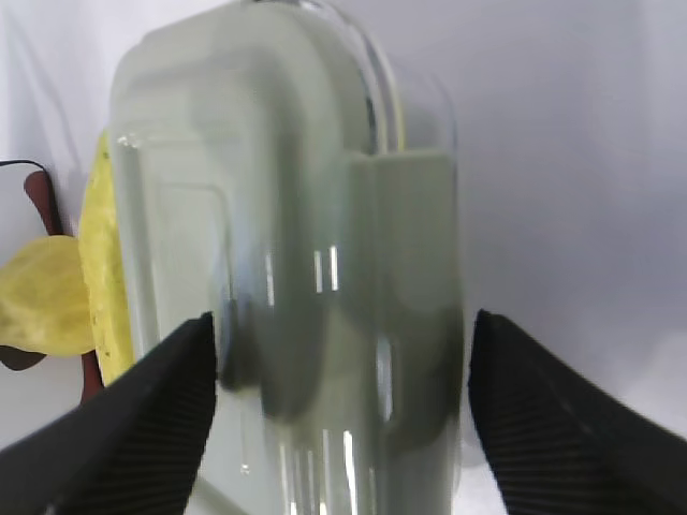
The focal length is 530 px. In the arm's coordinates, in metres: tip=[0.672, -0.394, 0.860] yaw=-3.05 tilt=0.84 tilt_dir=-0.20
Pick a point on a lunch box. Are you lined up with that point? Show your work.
Lunch box: pixel (291, 259)
Going straight down, the gripper lands at: (340, 348)
Error right in the image ≈ 0.002 m
Error up in the image ≈ 0.025 m
Image right, in the arm's axes = (cos(yaw), sin(yaw)) = (cos(-3.05), sin(-3.05)) = (-0.996, -0.091)
Image up, in the arm's axes = (-sin(yaw), cos(yaw)) = (0.091, -0.996)
Move = error right · image right + error up · image up = 0.002 · (-0.996, -0.091) + 0.025 · (0.091, -0.996) = (0.000, -0.025) m
Target = tip + move = (0.672, -0.394) + (0.000, -0.025) = (0.672, -0.419) m
Length of the move = √(0.000² + (-0.025)²) = 0.025 m
Lined up (within 0.02 m)? 0.025 ≥ 0.02, so no
